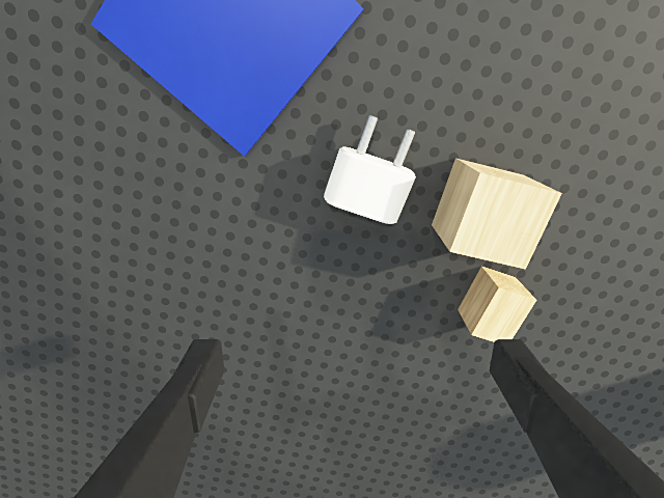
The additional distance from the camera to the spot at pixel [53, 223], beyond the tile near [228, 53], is 37mm.
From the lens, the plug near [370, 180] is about 183mm away.
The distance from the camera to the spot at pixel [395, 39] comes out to 179mm.
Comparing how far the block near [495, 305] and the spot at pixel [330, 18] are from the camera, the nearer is the spot at pixel [330, 18].
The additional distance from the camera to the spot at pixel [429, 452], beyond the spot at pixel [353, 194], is 93mm.
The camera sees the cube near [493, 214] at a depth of 171mm.
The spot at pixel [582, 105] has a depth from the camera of 188mm.
